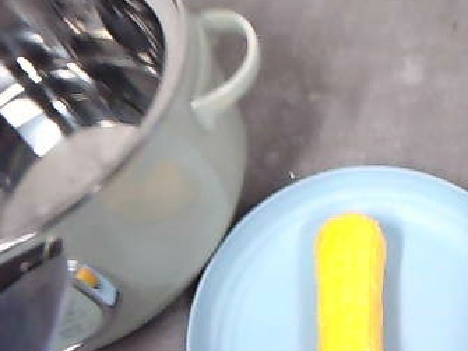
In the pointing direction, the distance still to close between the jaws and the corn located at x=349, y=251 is 190 mm.
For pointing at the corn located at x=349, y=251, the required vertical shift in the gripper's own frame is down.
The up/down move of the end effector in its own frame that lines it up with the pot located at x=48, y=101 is 73 mm down.
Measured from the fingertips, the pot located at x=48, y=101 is 377 mm away.
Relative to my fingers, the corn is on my right.
